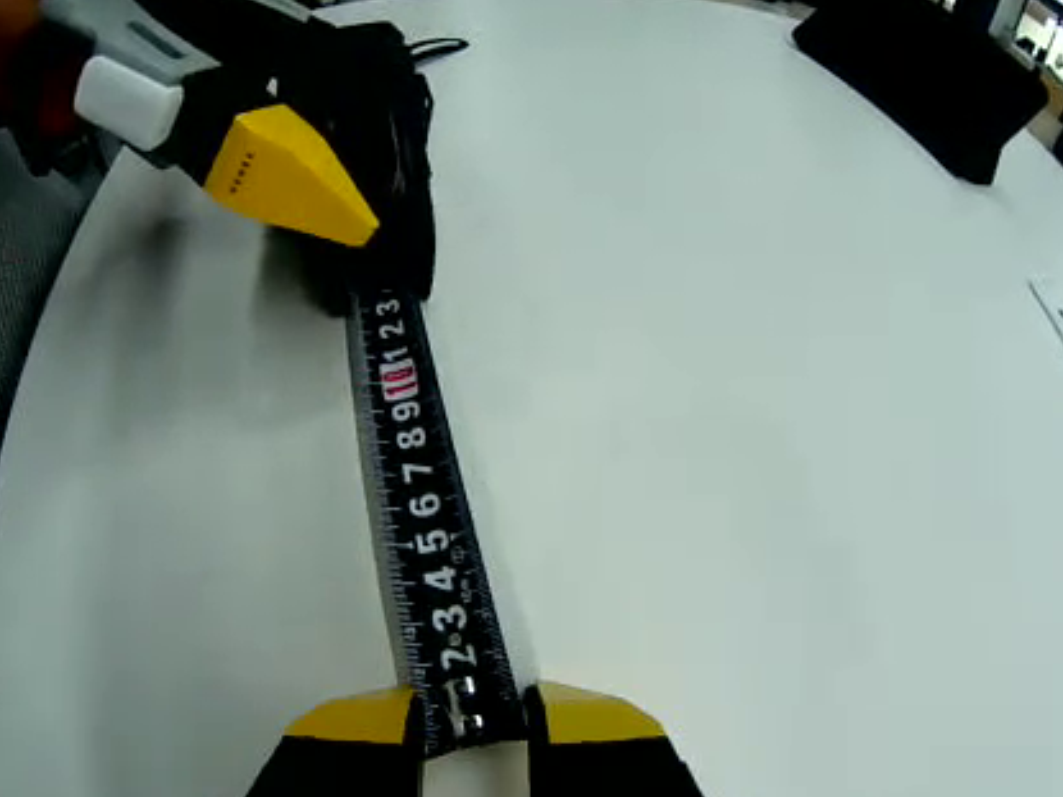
the black tape measure distance to camera ... 12 centimeters
